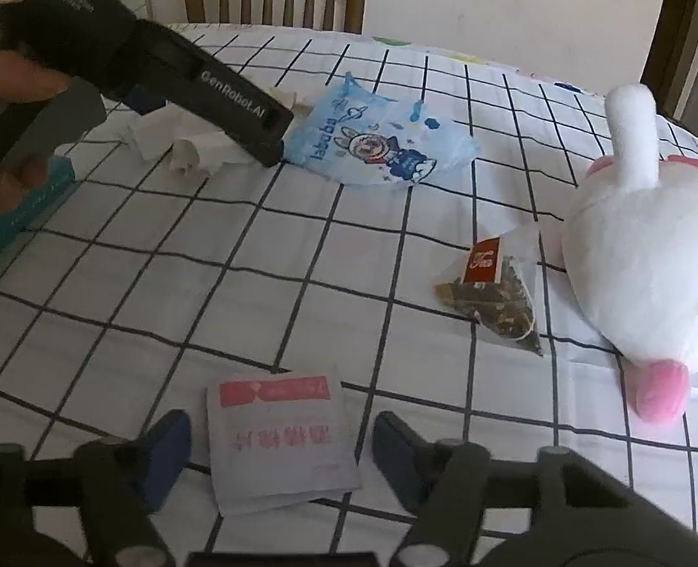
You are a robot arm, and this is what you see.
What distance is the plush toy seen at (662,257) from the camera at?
15.9 cm
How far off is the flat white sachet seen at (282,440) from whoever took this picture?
15.2 cm
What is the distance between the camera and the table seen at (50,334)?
17.7 cm
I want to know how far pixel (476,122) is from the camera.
33.7 cm
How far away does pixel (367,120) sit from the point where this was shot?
29.5 cm
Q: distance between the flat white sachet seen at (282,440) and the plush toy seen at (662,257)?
15.8 cm
